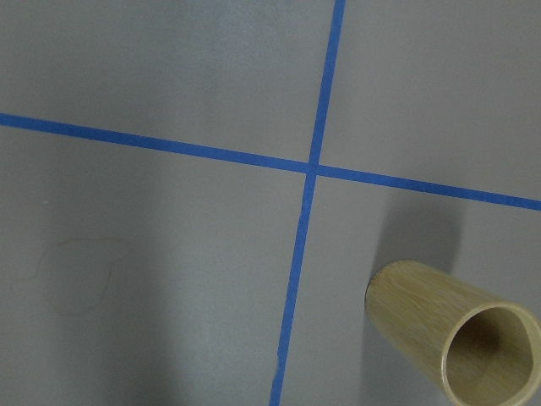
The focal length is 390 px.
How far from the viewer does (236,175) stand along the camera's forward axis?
356mm

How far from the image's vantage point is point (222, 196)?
35.6 centimetres

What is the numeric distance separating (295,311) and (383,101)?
216 mm

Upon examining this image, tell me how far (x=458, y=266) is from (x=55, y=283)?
380 millimetres

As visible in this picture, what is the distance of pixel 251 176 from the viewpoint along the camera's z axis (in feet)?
1.174

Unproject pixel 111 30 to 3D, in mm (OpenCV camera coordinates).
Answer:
(-137, -146, 334)

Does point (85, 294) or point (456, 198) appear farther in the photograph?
point (456, 198)

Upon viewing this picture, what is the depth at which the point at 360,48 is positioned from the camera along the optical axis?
14.27 inches

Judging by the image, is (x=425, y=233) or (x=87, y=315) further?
(x=425, y=233)

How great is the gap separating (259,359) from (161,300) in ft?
0.353

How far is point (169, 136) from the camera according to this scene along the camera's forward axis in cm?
34.6

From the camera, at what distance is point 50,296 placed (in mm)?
343

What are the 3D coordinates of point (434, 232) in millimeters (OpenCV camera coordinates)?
(161, 30, 386)

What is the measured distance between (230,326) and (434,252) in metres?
0.212

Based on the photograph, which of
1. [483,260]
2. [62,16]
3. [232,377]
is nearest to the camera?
[62,16]

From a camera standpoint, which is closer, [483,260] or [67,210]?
[67,210]

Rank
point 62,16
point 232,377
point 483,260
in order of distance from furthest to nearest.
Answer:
point 483,260 → point 232,377 → point 62,16

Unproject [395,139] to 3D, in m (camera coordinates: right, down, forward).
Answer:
(0.118, -0.059, 0.373)

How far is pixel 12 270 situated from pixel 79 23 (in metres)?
0.220

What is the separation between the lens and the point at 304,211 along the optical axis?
0.367 m

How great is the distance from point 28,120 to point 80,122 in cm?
4.3

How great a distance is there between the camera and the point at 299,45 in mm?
355

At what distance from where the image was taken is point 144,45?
1.108 feet
